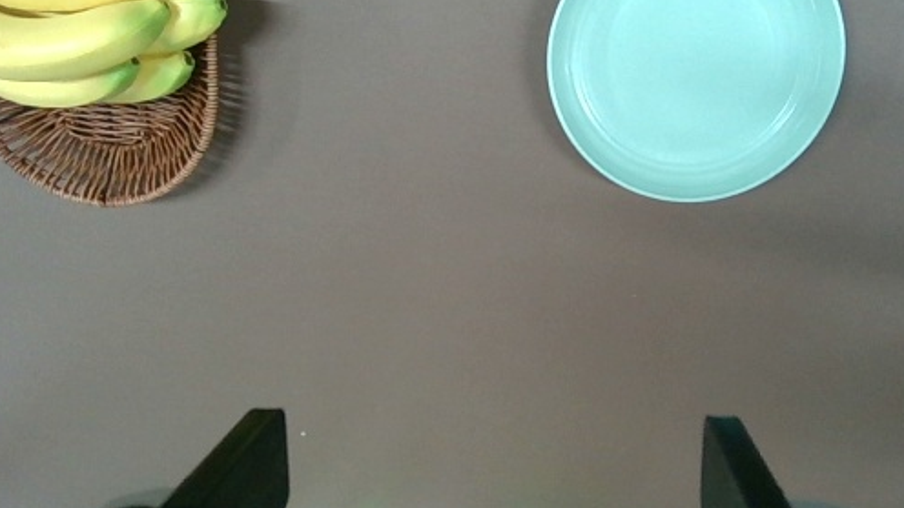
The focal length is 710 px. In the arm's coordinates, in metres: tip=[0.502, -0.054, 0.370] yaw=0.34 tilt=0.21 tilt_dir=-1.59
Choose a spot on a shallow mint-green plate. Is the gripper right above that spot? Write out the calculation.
Shallow mint-green plate: pixel (698, 51)
Spot straight below the gripper: (562, 131)
Gap right in the picture ~ 0.096 m
Gap up in the picture ~ 0.057 m
Picture right, in the arm's axes = (cos(yaw), sin(yaw)) = (cos(0.34), sin(0.34)) = (0.943, 0.333)
Picture up, in the arm's axes = (-sin(yaw), cos(yaw)) = (-0.333, 0.943)
Move = gap right * picture right + gap up * picture up = 0.096 * (0.943, 0.333) + 0.057 * (-0.333, 0.943) = (0.072, 0.086) m
Goal = tip + move = (0.502, -0.054) + (0.072, 0.086) = (0.574, 0.032) m
Distance to move = sqrt(0.072**2 + 0.086**2) = 0.112 m
Lined up (within 0.02 m)? 0.112 >= 0.02, so no
